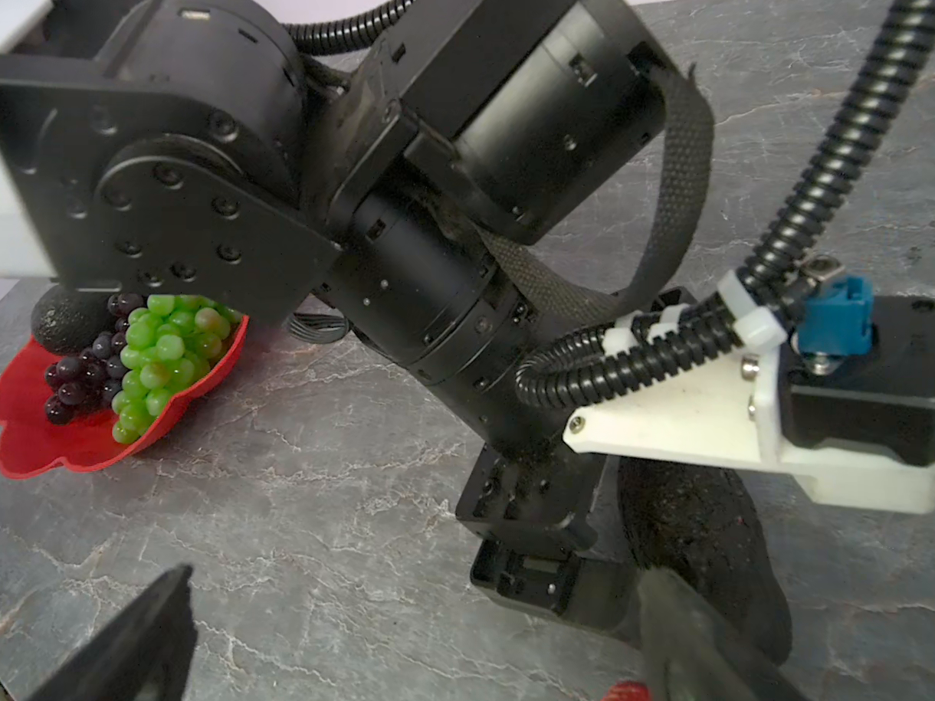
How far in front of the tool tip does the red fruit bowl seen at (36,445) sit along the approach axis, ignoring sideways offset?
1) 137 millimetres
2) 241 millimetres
2

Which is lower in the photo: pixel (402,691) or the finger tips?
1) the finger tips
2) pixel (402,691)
2

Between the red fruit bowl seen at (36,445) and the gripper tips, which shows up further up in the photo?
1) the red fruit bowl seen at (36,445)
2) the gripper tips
1

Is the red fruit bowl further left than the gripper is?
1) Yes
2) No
1

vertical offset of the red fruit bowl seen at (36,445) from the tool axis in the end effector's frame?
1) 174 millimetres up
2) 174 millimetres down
2

